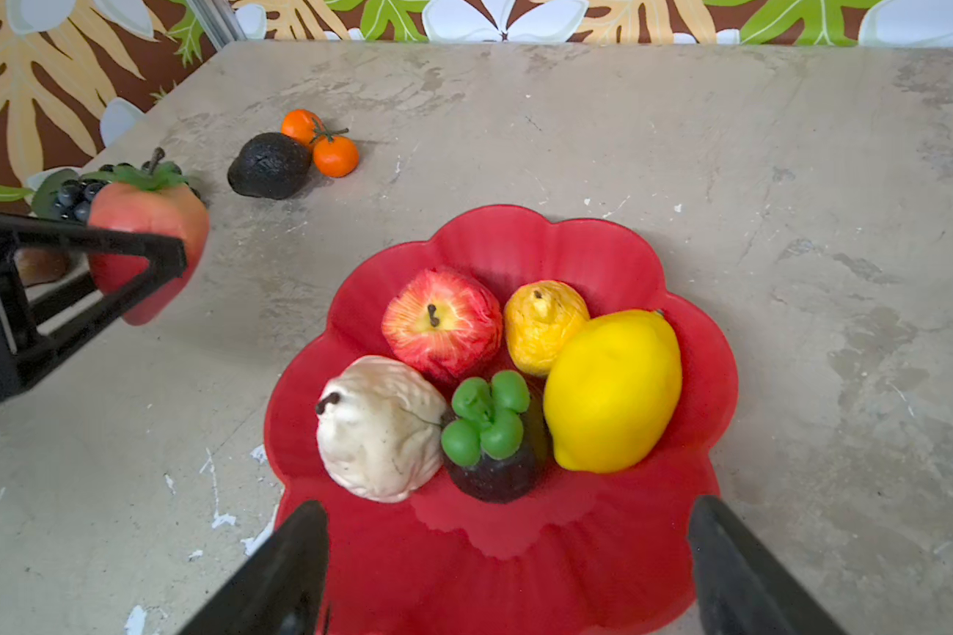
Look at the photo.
### Trimming a strip off just one side edge, which side, right or left, would you crop to cut out the big lemon at x=615, y=375 but keep the avocado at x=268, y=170?
right

### If the picture were mirrored top-to-bottom, would the avocado then sit nearer the top edge than the big lemon at x=615, y=375?
no

### Rebuilding this photo as paper cutout layers, should the avocado be placed in front of the small wrinkled lemon at x=546, y=314?
no

### If the image were rotated 90 degrees clockwise, would the avocado be below or above the small wrinkled lemon at x=546, y=314?
above

### When painting this scene from back to front, would the avocado be painted after the big lemon at x=615, y=375?
no

